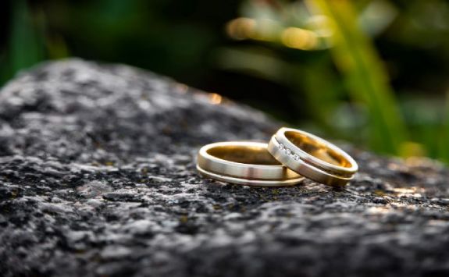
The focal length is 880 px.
What's the distance to point column 25, row 234 from the camera position? No need to be exact.
Answer: 15 centimetres
Which is the more distant of the wedding ring at column 244, row 165 and point column 142, row 125?
Answer: point column 142, row 125
Estimate the distance that separates the wedding ring at column 244, row 165 and point column 142, row 125. No need to be exact.
Answer: 5 centimetres
point column 23, row 223 further than 10 centimetres from cam
(Y/N)
Answer: Y
Based on this photo, what's the distance between point column 88, row 224 and point column 25, row 234? No need to be exact.
Answer: 1 centimetre
Can you tell how far point column 88, row 224 is from the camera? No need to be exact.
Answer: 15 centimetres
